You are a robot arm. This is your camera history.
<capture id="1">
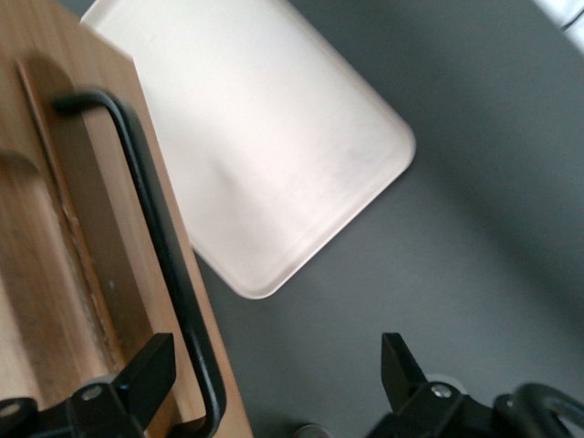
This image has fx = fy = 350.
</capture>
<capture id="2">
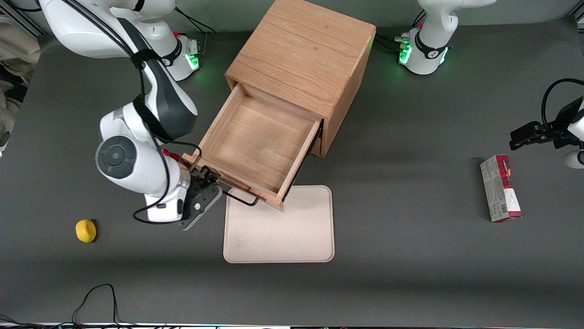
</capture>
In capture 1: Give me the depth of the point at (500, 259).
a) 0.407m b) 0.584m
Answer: a) 0.407m
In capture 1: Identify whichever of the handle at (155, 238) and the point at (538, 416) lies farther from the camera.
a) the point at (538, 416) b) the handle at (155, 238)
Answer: b) the handle at (155, 238)
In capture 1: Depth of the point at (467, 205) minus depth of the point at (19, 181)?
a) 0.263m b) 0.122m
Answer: a) 0.263m
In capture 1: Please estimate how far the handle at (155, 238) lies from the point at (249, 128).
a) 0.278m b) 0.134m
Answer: a) 0.278m
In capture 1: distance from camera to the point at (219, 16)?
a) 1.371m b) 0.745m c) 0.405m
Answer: c) 0.405m
